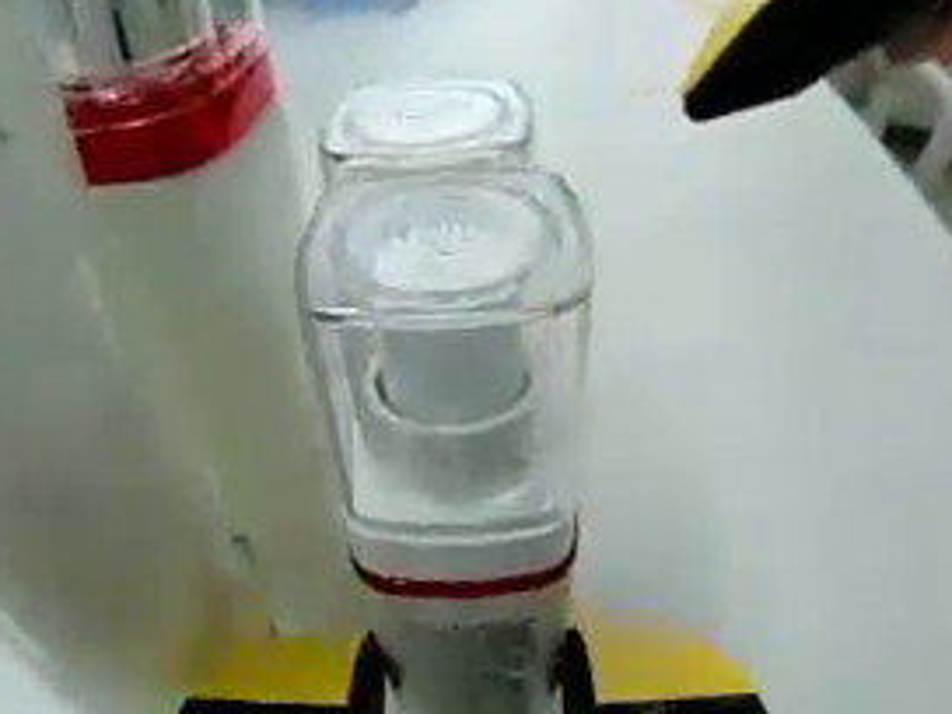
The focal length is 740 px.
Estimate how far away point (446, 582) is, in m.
0.08
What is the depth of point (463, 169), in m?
0.08
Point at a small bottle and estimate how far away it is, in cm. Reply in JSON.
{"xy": [442, 278], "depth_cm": 7.0}
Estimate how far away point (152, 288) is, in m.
0.09
